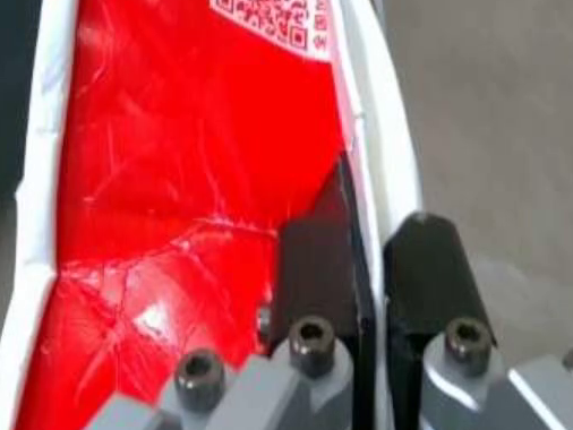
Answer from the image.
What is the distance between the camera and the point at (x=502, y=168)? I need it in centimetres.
56.3 cm

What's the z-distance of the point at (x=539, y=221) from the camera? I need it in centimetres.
51.5 cm

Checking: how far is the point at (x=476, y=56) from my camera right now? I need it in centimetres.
66.5 cm

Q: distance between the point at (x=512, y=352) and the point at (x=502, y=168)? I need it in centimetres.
16.7 cm

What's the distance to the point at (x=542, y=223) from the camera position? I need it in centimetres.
51.5 cm

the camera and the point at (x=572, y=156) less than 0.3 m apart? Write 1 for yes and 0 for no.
0

